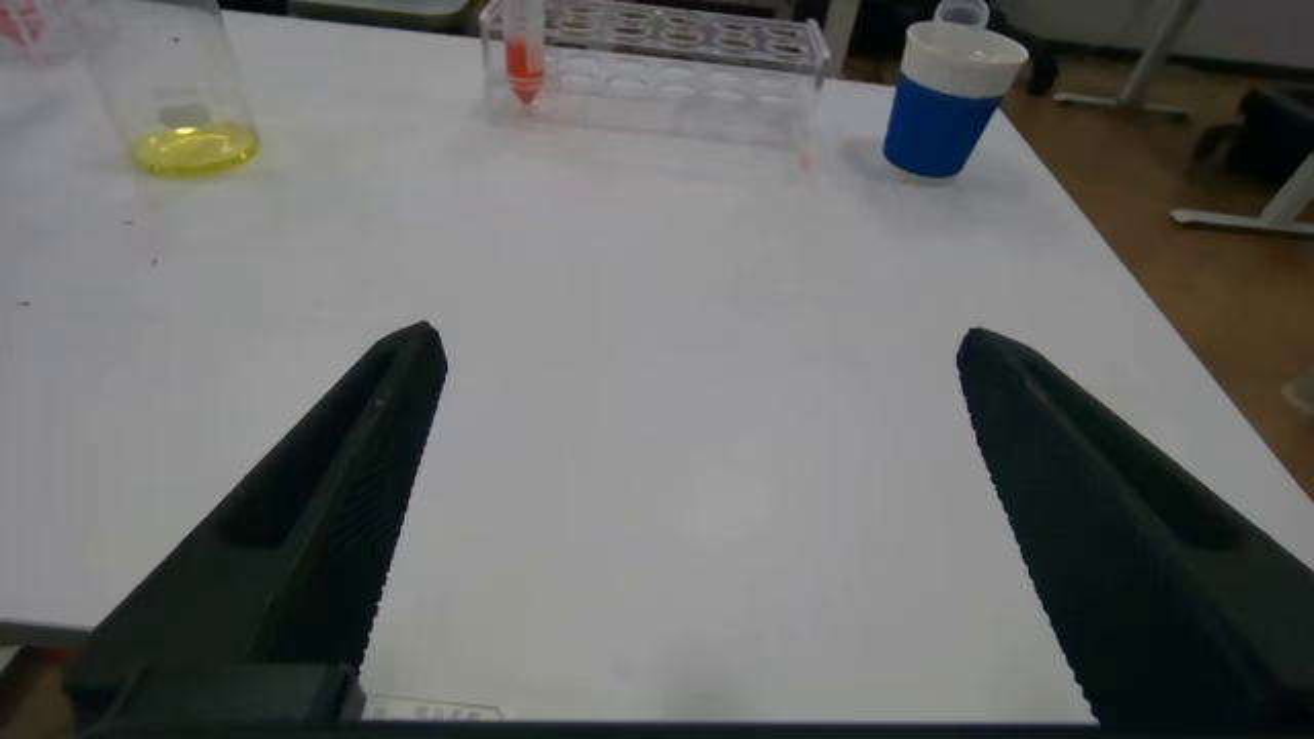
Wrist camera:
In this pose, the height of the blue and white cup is 9cm.
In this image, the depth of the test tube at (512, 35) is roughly 46cm.
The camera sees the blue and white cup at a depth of 43cm.
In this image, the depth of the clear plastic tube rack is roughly 51cm.
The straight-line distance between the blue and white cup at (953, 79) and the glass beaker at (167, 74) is 47cm.
